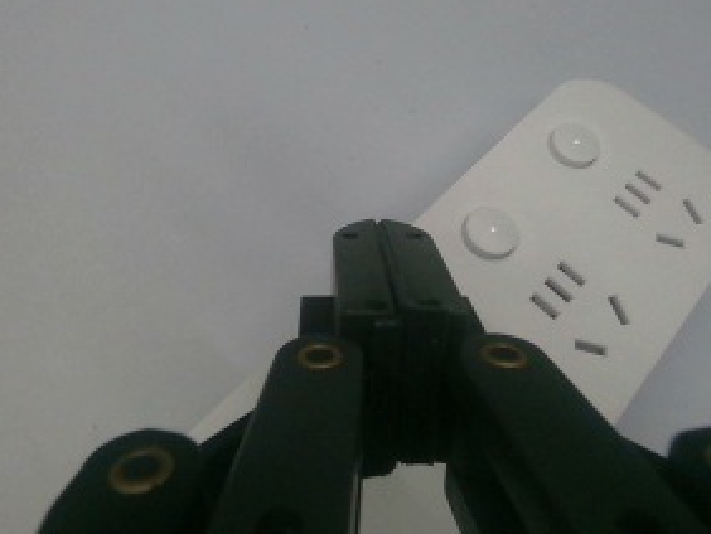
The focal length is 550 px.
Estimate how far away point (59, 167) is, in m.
0.176
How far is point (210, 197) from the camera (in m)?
0.175
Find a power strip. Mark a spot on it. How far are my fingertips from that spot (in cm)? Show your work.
Where the fingertips would meet: at (359, 273), depth ≈ 11.2 cm
Power strip: at (588, 243), depth ≈ 14.2 cm
Ahead = object depth - fingertip depth = 14.2 - 11.2 = 3.0 cm
Right of the fingertips ≈ 6.2 cm
Down from the fingertips ≈ -0.6 cm
Straight-line distance = √(ahead² + right² + down²) = √(3.0² + 6.2² + (-0.6)²) = 6.9 cm
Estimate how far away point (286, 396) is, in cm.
6.4
